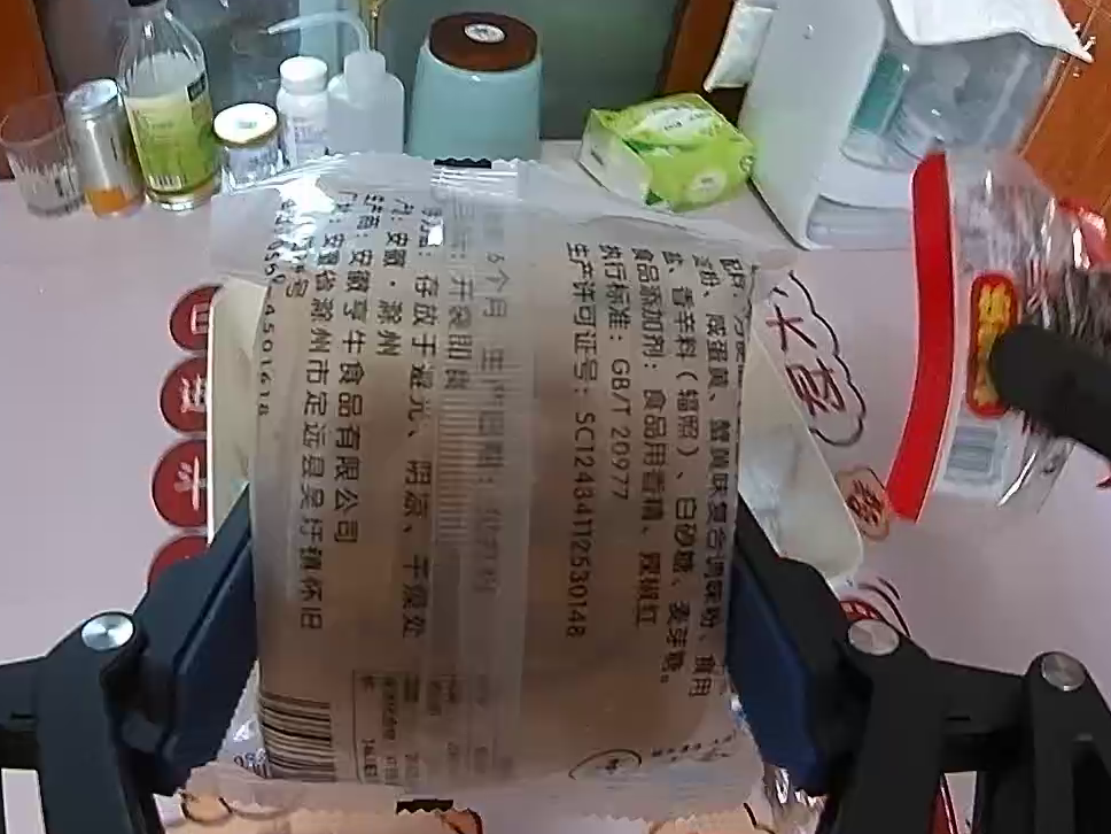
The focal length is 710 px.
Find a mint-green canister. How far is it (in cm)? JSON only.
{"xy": [475, 86], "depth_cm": 51.6}
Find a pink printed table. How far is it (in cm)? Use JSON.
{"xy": [25, 398], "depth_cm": 42.5}
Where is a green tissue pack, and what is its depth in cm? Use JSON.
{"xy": [668, 148], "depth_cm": 57.0}
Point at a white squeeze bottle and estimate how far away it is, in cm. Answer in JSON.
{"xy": [364, 102], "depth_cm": 51.8}
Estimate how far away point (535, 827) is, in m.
0.286
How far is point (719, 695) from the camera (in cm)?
9.0
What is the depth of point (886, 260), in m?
0.604
